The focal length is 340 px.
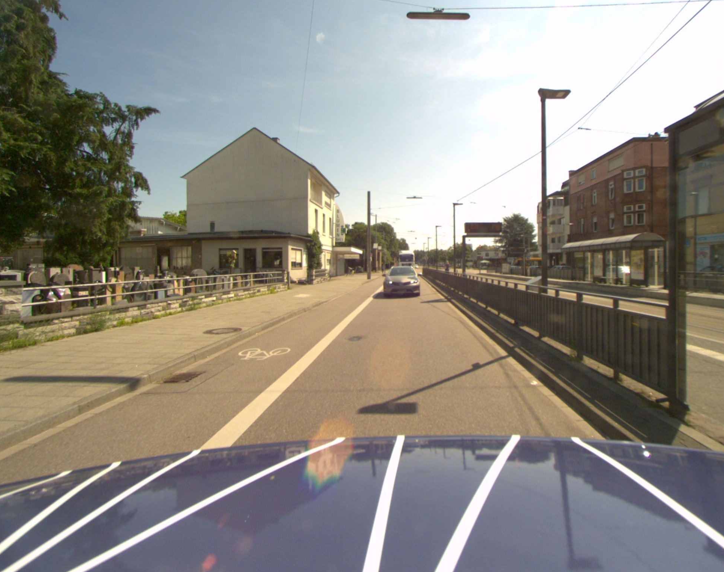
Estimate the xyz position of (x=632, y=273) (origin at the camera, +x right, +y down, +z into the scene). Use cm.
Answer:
(1627, -74, 1865)

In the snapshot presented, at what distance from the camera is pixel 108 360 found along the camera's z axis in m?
6.36

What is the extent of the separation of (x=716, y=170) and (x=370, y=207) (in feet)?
110

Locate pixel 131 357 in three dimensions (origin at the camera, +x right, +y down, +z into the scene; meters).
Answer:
(-3.98, 1.23, 6.58)

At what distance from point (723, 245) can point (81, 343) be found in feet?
120

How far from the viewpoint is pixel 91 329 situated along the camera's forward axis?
7.89 m

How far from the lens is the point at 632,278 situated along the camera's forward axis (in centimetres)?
1869

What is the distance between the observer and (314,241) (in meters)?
29.4

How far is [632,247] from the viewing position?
53.5 ft

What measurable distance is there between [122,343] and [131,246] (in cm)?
2536

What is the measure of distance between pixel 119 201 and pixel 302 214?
785 inches

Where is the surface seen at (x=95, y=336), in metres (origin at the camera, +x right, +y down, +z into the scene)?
(-5.57, 1.03, 8.01)

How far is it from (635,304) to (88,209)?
63.6 ft

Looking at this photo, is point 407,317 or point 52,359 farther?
point 407,317

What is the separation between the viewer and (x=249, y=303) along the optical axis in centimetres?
1417

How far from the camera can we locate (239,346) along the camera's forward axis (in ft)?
25.0

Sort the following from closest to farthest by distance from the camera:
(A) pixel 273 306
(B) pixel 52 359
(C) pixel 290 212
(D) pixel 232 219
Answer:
(B) pixel 52 359, (A) pixel 273 306, (C) pixel 290 212, (D) pixel 232 219

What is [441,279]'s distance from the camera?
23.6 meters

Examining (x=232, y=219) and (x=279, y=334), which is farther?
(x=232, y=219)

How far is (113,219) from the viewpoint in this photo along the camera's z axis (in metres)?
11.1

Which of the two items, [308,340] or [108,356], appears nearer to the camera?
[108,356]

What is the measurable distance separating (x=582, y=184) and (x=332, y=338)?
47.6m

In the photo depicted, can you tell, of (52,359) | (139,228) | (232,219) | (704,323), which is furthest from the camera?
(139,228)
